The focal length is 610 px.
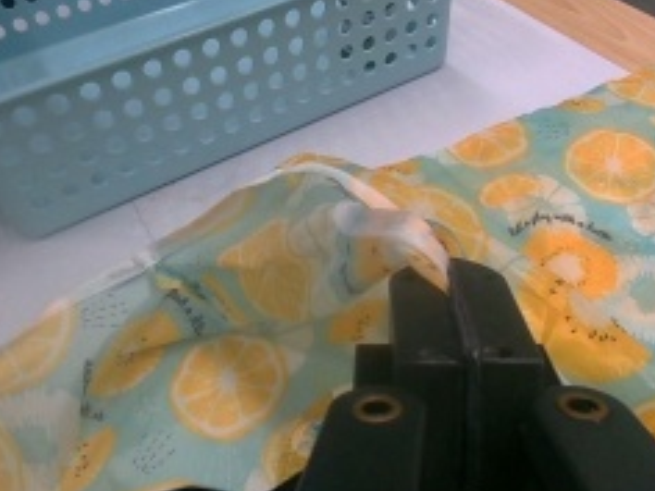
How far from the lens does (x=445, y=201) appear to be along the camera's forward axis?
0.302m

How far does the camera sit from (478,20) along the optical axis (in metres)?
0.424

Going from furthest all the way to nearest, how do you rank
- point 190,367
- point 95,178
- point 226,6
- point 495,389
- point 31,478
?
point 226,6 → point 95,178 → point 190,367 → point 31,478 → point 495,389

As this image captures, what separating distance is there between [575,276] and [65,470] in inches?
8.88

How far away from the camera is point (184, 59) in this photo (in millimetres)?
297

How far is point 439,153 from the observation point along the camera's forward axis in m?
0.330

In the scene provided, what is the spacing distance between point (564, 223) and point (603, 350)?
0.237 ft

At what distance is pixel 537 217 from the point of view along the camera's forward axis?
0.288 metres

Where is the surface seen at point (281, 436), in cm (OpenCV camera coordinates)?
(-1.7, 7.5, 23.4)

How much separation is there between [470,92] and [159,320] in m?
0.231

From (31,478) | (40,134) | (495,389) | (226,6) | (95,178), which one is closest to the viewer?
(495,389)

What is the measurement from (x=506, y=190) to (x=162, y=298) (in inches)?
6.86

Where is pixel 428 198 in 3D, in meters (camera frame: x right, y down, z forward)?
(0.052, -0.024, 0.304)

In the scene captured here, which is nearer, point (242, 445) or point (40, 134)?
point (242, 445)

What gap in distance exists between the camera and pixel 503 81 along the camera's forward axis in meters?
0.373

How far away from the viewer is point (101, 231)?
0.327 m

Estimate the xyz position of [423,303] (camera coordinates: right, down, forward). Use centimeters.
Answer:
(1.6, 1.0, 10.1)

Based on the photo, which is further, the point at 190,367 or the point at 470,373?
the point at 190,367

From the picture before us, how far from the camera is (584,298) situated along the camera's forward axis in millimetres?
256

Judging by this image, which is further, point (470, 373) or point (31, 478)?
point (31, 478)

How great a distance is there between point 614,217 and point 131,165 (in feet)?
0.804

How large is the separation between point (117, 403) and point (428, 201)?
169 millimetres

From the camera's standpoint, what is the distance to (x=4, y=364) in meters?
0.231
